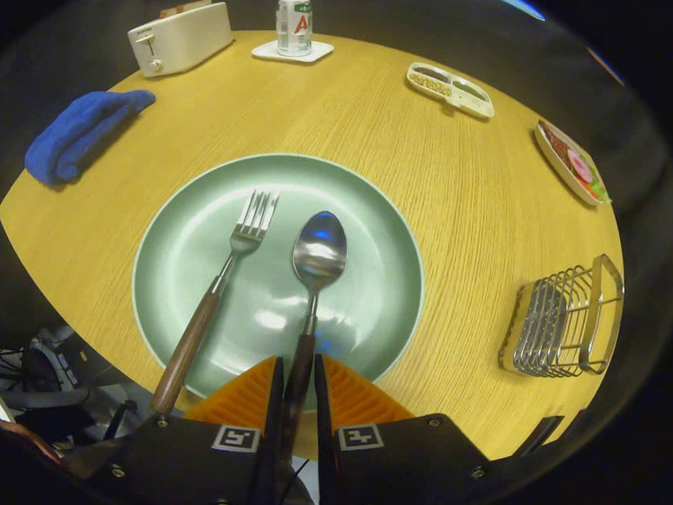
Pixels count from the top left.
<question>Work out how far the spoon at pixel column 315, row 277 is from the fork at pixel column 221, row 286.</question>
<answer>roughly 6.5 centimetres</answer>
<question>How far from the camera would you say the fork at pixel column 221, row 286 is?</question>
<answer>roughly 16.0 centimetres</answer>
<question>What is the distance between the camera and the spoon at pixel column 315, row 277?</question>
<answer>roughly 18.0 centimetres</answer>
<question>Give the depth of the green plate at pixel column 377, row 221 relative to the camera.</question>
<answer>roughly 20.3 centimetres</answer>
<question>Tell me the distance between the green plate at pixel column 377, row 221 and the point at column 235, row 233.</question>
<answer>roughly 10.9 centimetres</answer>
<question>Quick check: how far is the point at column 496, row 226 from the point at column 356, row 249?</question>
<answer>roughly 15.9 centimetres</answer>
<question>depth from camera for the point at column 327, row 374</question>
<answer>roughly 12.0 centimetres</answer>
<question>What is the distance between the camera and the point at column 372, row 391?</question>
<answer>roughly 10.1 centimetres</answer>
